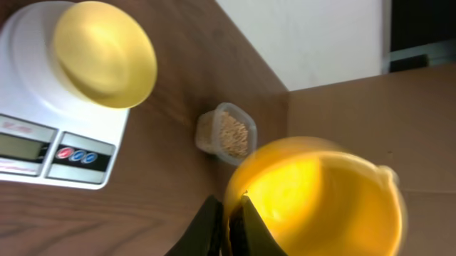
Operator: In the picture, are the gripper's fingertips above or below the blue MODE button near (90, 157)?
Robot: Below.
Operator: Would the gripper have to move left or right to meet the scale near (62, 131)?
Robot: Left.
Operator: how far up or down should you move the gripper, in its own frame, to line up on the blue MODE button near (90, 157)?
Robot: 0.091 meters down.
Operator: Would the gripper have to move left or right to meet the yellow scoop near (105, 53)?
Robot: Left.
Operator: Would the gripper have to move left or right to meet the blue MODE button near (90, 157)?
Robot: Left.
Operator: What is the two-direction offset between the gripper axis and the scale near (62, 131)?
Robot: 0.195 meters left, 0.049 meters down.
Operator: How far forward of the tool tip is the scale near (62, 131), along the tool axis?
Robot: 0.167 meters.
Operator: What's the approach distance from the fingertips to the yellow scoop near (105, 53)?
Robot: 0.233 meters.
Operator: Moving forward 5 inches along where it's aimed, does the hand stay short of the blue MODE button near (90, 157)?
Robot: Yes.
